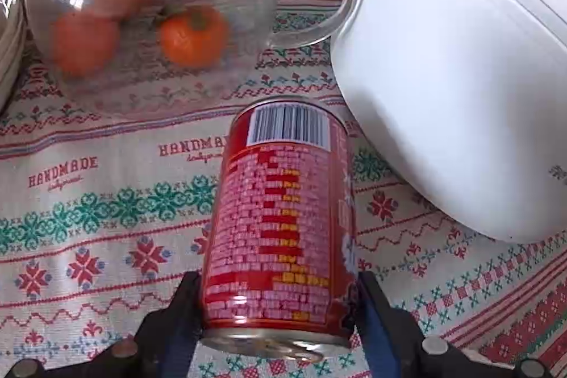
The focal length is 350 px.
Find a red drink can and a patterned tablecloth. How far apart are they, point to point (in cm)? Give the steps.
Red drink can: pixel (279, 223), depth ≈ 9.7 cm
Patterned tablecloth: pixel (9, 291), depth ≈ 11.3 cm
Gap in the image plane ≈ 12.1 cm
Depth gap = 11.3 - 9.7 = 1.6 cm
Straight-line distance = sqrt(gap in the image plane^2 + depth gap^2) = sqrt(12.1^2 + 1.6^2) = 12.2 cm
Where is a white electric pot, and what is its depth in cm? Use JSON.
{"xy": [520, 24], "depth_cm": 8.0}
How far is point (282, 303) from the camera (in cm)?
8.7
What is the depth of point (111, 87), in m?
0.167
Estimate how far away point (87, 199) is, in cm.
13.9
